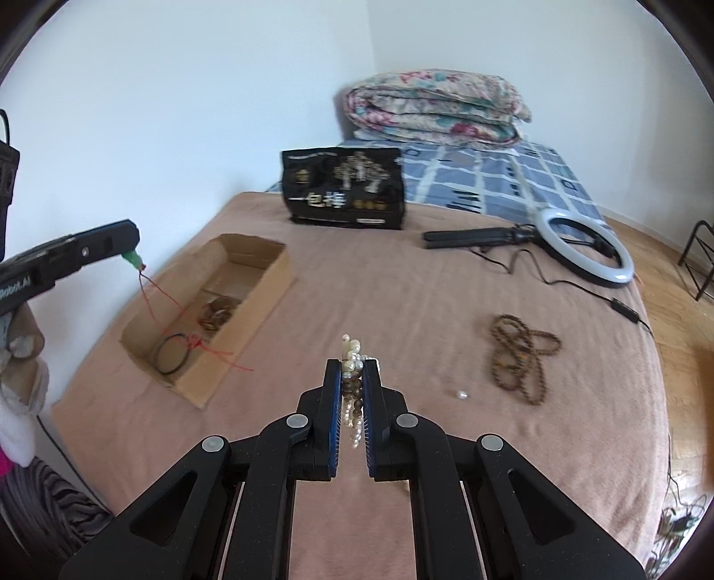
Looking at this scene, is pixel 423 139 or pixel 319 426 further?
pixel 423 139

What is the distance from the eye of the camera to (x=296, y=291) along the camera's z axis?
0.406 metres

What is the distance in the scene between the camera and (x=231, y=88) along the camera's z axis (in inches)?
20.46

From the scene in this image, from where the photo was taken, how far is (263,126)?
676 mm

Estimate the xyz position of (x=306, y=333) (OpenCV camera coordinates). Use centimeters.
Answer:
(-5.8, 4.6, 34.8)

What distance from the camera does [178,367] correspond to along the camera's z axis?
317mm

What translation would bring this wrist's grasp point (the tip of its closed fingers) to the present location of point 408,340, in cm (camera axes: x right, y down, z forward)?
(6.7, 1.6, 19.4)

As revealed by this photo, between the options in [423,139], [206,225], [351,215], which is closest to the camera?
[351,215]

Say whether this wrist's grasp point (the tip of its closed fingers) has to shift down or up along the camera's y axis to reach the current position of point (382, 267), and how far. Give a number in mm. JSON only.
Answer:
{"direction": "up", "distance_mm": 83}

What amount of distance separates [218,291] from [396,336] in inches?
11.52

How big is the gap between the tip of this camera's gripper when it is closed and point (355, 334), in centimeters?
20.9

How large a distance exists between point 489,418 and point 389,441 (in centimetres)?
22.6

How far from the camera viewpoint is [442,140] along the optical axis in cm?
92.3

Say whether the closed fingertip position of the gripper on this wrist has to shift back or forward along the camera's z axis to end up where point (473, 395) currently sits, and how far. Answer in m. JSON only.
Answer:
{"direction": "forward", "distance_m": 0.132}

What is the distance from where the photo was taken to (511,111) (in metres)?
0.691

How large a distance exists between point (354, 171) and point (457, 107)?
720 millimetres

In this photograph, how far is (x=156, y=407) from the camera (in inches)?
11.13

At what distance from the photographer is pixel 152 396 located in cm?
29.4

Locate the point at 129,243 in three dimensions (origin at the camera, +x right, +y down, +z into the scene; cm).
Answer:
(-13.8, -3.3, 12.6)

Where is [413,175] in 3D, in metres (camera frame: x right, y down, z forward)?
(0.174, -0.339, 0.702)

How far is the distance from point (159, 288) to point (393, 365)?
36.5cm

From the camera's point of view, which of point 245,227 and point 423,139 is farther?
point 423,139

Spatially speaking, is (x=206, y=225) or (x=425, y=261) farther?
(x=206, y=225)

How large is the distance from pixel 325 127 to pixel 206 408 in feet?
3.461

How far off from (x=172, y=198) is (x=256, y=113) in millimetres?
361

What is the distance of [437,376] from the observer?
284 millimetres

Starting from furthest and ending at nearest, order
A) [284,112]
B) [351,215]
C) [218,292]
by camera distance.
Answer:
1. [284,112]
2. [351,215]
3. [218,292]
